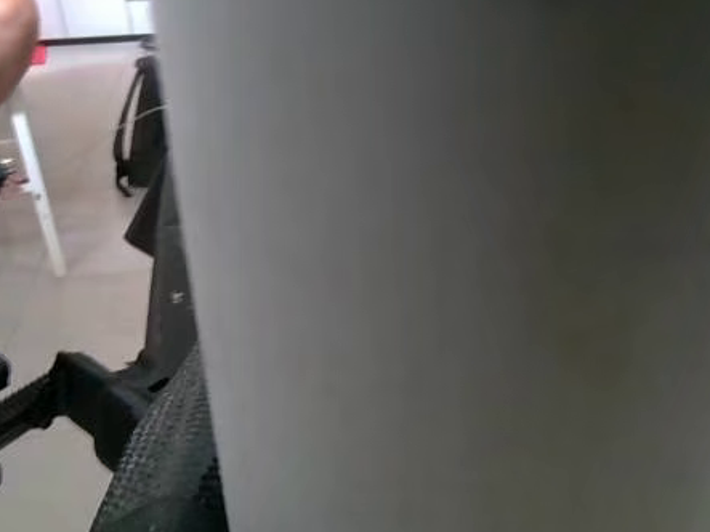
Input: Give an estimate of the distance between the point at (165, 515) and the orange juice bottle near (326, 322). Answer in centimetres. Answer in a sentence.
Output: I can't answer that: there isn't an orange juice bottle in the photo.
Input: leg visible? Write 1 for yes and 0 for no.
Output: 1
